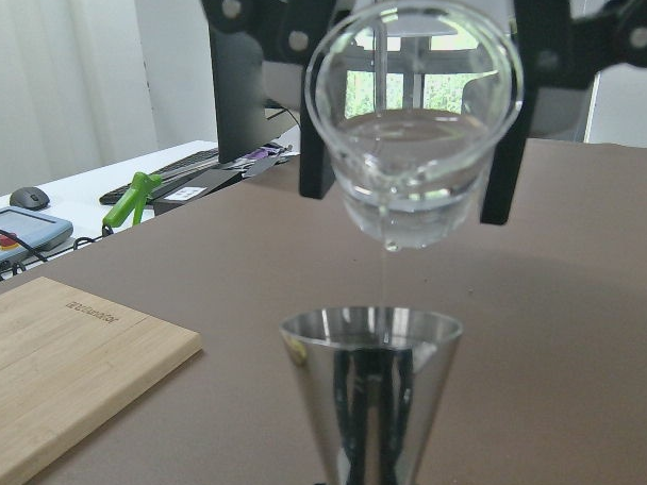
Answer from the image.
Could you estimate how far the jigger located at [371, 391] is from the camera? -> It's 11 cm away.
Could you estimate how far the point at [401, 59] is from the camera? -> It's 11 cm away.
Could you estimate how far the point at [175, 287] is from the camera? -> It's 56 cm away.
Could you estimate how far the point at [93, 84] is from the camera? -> It's 236 cm away.
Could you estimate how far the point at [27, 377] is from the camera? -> It's 40 cm away.
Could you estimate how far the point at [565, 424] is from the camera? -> It's 35 cm away.
